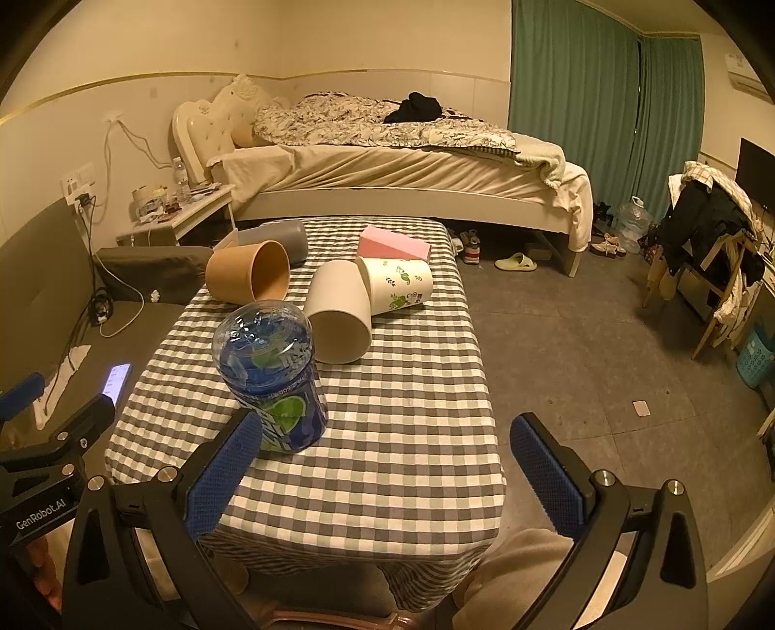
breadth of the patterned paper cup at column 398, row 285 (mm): 58
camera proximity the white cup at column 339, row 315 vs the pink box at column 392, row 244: white cup
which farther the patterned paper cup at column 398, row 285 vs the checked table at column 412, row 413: patterned paper cup
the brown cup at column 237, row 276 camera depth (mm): 311
